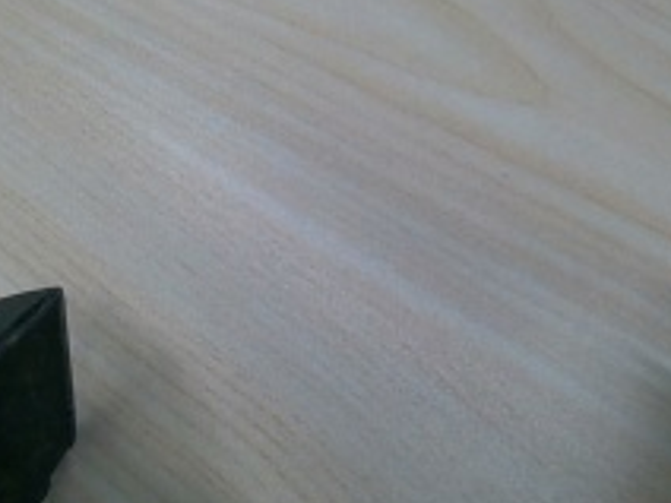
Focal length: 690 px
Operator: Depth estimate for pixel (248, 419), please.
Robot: The camera is 100 mm from pixel (248, 419).
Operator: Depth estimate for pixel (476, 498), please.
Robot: The camera is 95 mm from pixel (476, 498).
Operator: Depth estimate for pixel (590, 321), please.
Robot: The camera is 108 mm from pixel (590, 321).
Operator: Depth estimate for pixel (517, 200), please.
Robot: The camera is 118 mm from pixel (517, 200).
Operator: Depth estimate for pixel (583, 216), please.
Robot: The camera is 116 mm from pixel (583, 216).
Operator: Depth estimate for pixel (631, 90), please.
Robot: The camera is 129 mm from pixel (631, 90).
